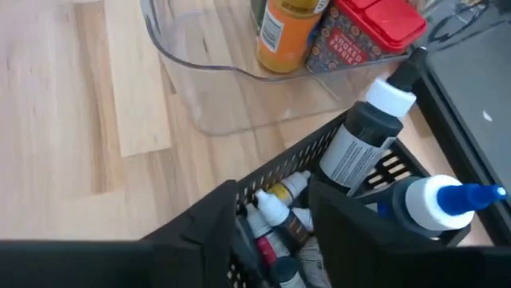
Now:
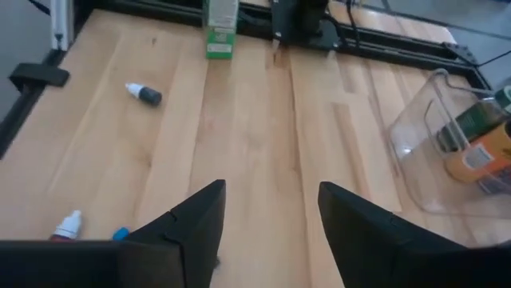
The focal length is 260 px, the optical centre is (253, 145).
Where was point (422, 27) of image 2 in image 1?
out of view
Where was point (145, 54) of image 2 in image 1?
out of view
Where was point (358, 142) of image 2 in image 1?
[112, 57]
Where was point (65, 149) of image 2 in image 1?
out of view
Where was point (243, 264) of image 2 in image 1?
out of view
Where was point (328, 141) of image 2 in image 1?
[56, 69]
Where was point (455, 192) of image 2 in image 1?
[268, 91]
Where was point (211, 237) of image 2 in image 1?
on the gripper
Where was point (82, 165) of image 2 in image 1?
out of view
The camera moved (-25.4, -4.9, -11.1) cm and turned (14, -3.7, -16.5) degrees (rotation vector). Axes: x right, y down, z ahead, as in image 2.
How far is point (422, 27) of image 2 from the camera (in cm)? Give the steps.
Same point in image 1: out of view, so can't triangulate
Estimated depth ≈ 61.4 cm
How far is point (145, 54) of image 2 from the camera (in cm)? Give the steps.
Same point in image 1: out of view, so can't triangulate
Estimated depth ≈ 39.1 cm
